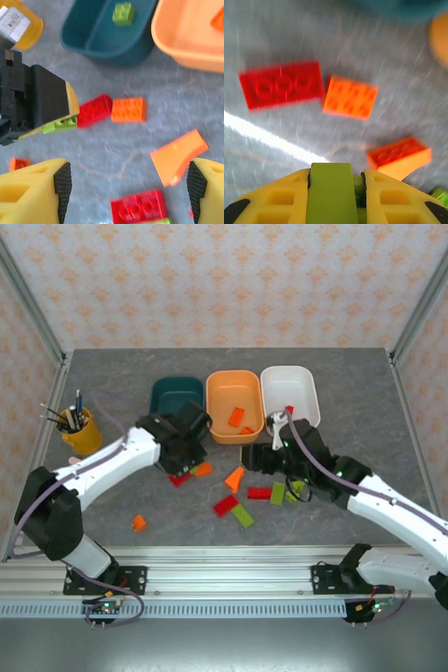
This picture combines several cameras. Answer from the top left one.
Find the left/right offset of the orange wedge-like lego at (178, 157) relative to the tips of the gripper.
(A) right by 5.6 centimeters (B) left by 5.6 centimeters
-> (A)
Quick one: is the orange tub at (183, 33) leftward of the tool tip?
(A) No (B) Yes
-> (A)
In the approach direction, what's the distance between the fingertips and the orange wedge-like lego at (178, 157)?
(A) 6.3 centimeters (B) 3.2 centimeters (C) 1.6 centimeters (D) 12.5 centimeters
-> (D)
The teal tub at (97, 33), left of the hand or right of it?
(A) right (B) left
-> (B)
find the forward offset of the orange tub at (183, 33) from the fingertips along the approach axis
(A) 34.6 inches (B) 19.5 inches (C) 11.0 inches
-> (C)
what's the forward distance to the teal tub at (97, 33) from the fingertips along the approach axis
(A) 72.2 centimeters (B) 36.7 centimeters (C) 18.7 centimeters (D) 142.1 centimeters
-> (B)
